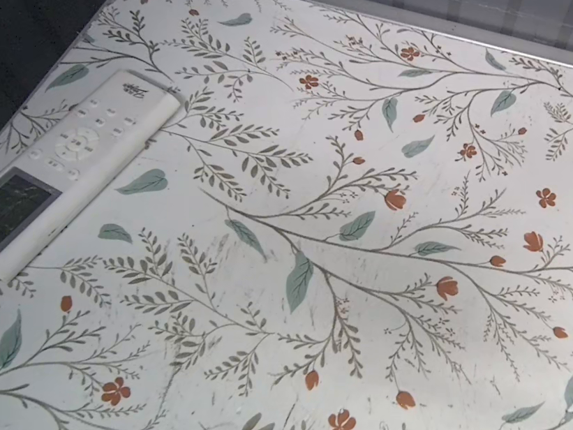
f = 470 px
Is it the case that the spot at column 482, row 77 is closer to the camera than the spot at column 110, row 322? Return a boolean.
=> false
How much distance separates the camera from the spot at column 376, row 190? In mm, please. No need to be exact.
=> 345 mm
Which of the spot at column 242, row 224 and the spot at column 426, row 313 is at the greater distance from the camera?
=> the spot at column 242, row 224
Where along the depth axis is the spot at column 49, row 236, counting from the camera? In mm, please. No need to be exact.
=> 353 mm
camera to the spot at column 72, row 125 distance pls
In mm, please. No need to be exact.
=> 386 mm
